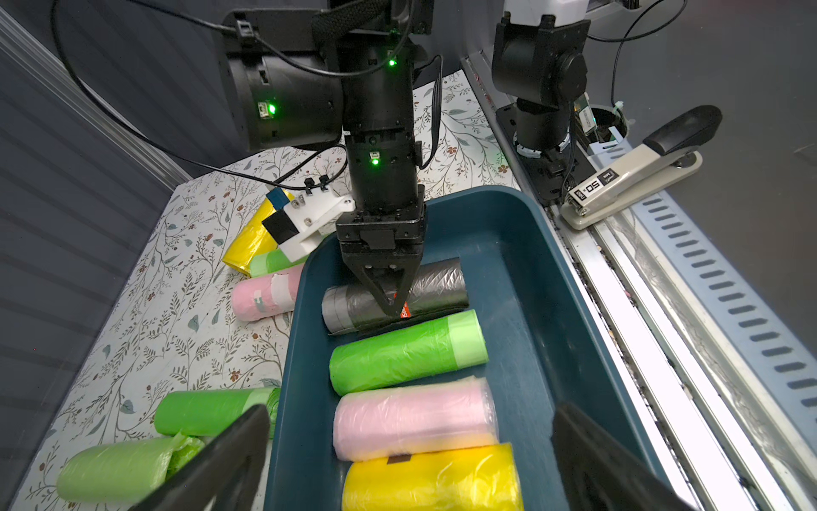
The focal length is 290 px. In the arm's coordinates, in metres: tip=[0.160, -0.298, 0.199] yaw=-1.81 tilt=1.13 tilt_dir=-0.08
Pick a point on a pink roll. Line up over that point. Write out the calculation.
Pink roll: at (415, 419)
Spot straight below the gripper: (473, 449)
Gap right in the picture ≈ -0.039 m
Gap up in the picture ≈ 0.018 m
Picture right, in the arm's axes = (cos(yaw), sin(yaw)) = (cos(-1.81), sin(-1.81)) = (-0.237, -0.972)
Picture up, in the arm's axes = (-sin(yaw), cos(yaw)) = (0.972, -0.237)
Move = gap right × picture right + gap up × picture up = -0.039 × (-0.237, -0.972) + 0.018 × (0.972, -0.237) = (0.027, 0.034) m
Goal = tip + move = (0.160, -0.298) + (0.027, 0.034) = (0.187, -0.264) m
Length of the move = √(0.027² + 0.034²) = 0.043 m
Lined up already (within 0.02 m)? 0.043 ≥ 0.02, so no
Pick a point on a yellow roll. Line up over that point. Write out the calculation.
Yellow roll: at (464, 480)
Spot straight below the gripper: (473, 449)
Gap right in the picture ≈ -0.008 m
Gap up in the picture ≈ -0.016 m
Picture right, in the arm's axes = (cos(yaw), sin(yaw)) = (cos(-1.81), sin(-1.81)) = (-0.237, -0.972)
Picture up, in the arm's axes = (-sin(yaw), cos(yaw)) = (0.972, -0.237)
Move = gap right × picture right + gap up × picture up = -0.008 × (-0.237, -0.972) + (-0.016) × (0.972, -0.237) = (-0.014, 0.012) m
Goal = tip + move = (0.160, -0.298) + (-0.014, 0.012) = (0.146, -0.286) m
Length of the move = √((-0.014)² + 0.012²) = 0.018 m
Lined up already (within 0.02 m)? 0.018 < 0.02, so yes
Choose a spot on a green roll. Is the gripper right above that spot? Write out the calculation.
Green roll: at (438, 346)
Spot straight below the gripper: (473, 449)
Gap right in the picture ≈ -0.020 m
Gap up in the picture ≈ 0.070 m
Picture right, in the arm's axes = (cos(yaw), sin(yaw)) = (cos(-1.81), sin(-1.81)) = (-0.237, -0.972)
Picture up, in the arm's axes = (-sin(yaw), cos(yaw)) = (0.972, -0.237)
Move = gap right × picture right + gap up × picture up = -0.020 × (-0.237, -0.972) + 0.070 × (0.972, -0.237) = (0.073, 0.003) m
Goal = tip + move = (0.160, -0.298) + (0.073, 0.003) = (0.233, -0.295) m
Length of the move = √(0.073² + 0.003²) = 0.073 m
Lined up (within 0.02 m)? 0.073 ≥ 0.02, so no
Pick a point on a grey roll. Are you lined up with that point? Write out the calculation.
Grey roll: at (353, 313)
Spot straight below the gripper: (473, 449)
Gap right in the picture ≈ -0.101 m
Gap up in the picture ≈ 0.108 m
Picture right, in the arm's axes = (cos(yaw), sin(yaw)) = (cos(-1.81), sin(-1.81)) = (-0.237, -0.972)
Picture up, in the arm's axes = (-sin(yaw), cos(yaw)) = (0.972, -0.237)
Move = gap right × picture right + gap up × picture up = -0.101 × (-0.237, -0.972) + 0.108 × (0.972, -0.237) = (0.129, 0.073) m
Goal = tip + move = (0.160, -0.298) + (0.129, 0.073) = (0.289, -0.225) m
Length of the move = √(0.129² + 0.073²) = 0.148 m
Lined up (within 0.02 m)? 0.148 ≥ 0.02, so no
